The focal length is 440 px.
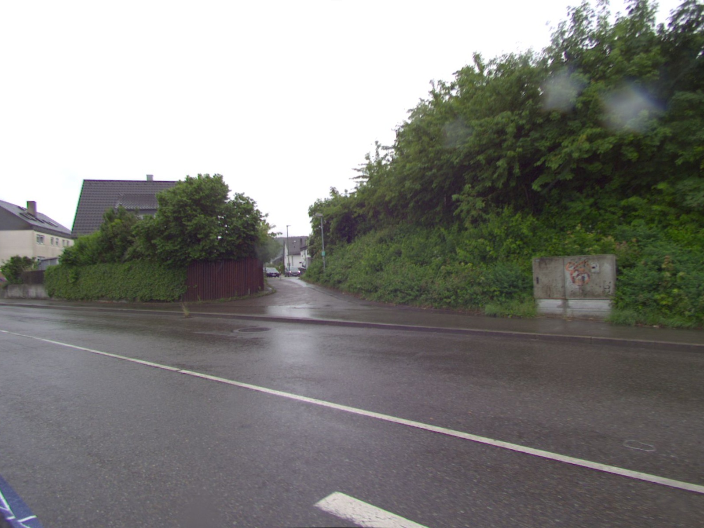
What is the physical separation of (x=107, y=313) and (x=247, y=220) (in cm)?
675

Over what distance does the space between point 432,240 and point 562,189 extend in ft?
16.3

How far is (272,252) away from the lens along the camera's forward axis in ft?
70.2

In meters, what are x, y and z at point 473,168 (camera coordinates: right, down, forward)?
(4.05, -3.11, 14.83)

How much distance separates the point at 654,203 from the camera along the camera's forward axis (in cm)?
1275

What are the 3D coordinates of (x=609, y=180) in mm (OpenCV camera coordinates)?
(8003, -2522, 13905)

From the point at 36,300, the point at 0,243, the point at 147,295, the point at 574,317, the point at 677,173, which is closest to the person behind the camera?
the point at 574,317

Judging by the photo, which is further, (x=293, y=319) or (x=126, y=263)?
(x=126, y=263)

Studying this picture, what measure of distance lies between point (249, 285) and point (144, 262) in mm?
4911

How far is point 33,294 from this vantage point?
27088 millimetres

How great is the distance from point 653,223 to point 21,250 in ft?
204

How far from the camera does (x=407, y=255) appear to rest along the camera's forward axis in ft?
56.6

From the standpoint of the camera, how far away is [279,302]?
1802cm

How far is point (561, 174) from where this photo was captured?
42.9 ft

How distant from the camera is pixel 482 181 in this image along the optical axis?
1613 cm

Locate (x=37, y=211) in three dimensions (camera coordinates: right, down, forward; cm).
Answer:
(-4434, -723, 6063)

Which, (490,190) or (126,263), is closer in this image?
(490,190)

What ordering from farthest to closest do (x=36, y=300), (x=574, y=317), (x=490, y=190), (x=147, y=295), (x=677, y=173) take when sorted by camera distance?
(x=36, y=300)
(x=147, y=295)
(x=490, y=190)
(x=677, y=173)
(x=574, y=317)

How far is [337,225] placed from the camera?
27.8m

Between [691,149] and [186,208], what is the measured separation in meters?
16.8

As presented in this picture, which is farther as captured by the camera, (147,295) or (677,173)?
(147,295)

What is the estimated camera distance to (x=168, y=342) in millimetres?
18910

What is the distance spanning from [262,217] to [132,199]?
20312mm
